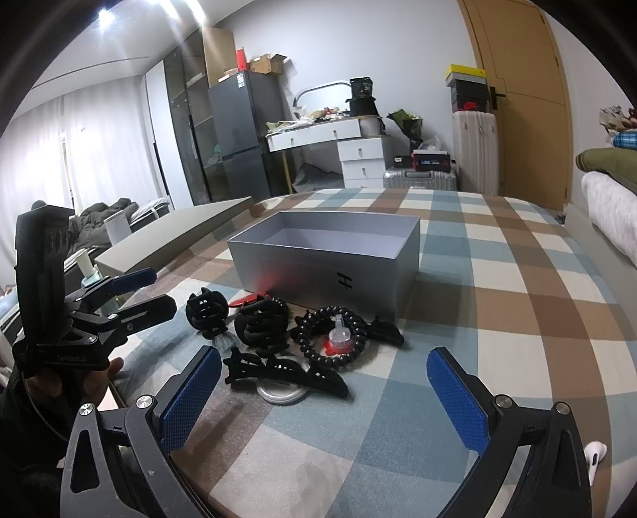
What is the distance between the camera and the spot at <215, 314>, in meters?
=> about 0.200 meters
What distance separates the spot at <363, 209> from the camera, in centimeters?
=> about 47.9 centimeters
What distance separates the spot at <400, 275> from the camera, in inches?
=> about 7.1 inches
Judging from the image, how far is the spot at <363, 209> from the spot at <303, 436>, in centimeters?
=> about 43.3 centimeters
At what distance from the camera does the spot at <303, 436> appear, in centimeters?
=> about 12.6 centimeters
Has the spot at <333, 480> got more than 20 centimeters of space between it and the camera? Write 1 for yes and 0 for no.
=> 0
